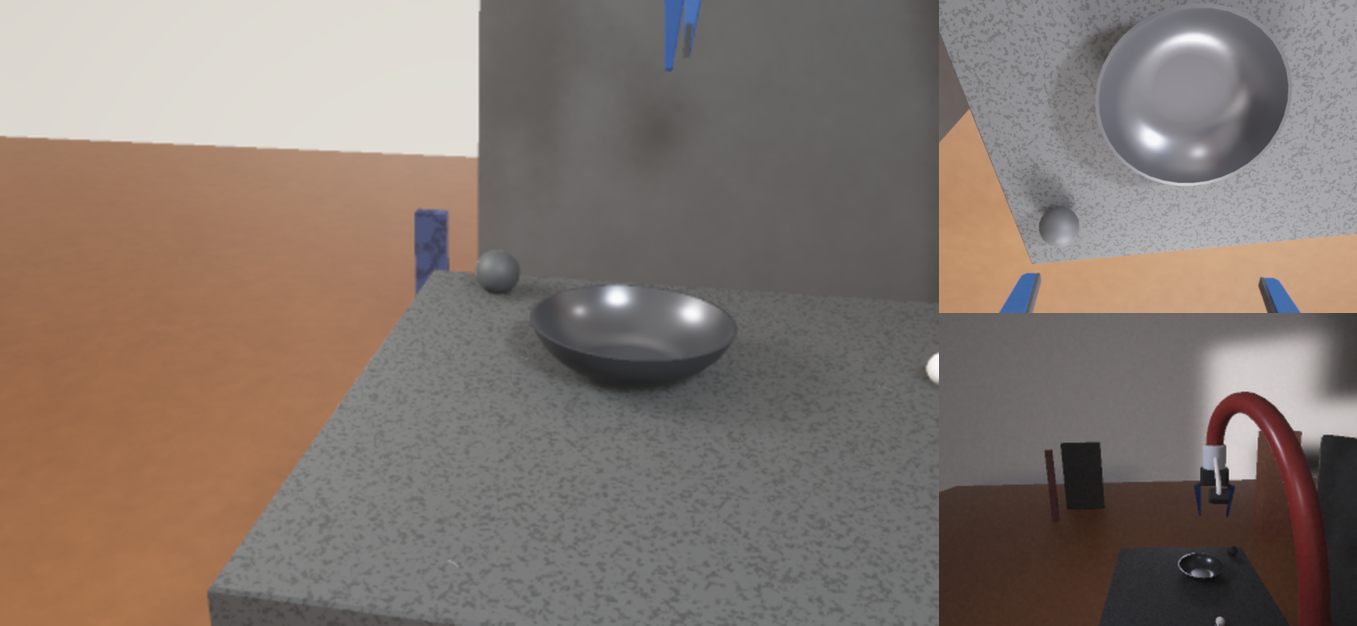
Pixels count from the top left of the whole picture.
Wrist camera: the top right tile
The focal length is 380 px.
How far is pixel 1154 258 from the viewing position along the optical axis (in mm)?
1593

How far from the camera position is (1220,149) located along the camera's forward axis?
360 millimetres

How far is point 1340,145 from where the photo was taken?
38.3 cm

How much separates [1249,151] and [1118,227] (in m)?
0.175

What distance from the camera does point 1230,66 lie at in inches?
13.14

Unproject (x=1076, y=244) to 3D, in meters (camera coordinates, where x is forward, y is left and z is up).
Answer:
(0.447, 0.084, -0.104)

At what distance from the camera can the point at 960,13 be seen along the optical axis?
310 mm

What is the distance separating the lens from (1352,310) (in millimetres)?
1794

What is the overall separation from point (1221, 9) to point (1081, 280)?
1563 millimetres

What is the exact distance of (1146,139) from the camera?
358 millimetres

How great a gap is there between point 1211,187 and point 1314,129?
0.115 metres

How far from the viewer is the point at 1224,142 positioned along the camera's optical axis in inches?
14.16

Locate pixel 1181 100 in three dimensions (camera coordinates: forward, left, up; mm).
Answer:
(349, -31, 51)

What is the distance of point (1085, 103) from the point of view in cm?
35.3

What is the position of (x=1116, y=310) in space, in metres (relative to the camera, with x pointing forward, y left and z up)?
(1.770, 0.148, -0.721)
